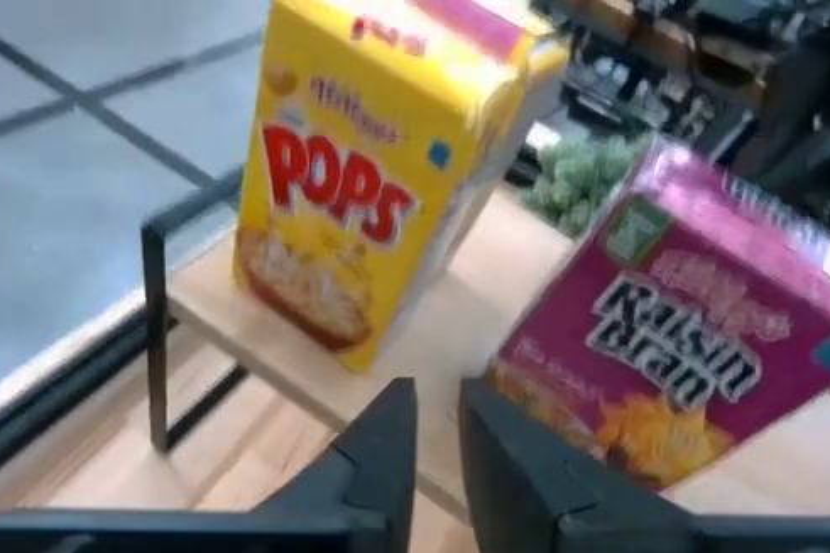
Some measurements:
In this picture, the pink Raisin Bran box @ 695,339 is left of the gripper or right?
Right.
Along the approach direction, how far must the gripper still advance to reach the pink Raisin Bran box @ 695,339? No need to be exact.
Roughly 4 centimeters.
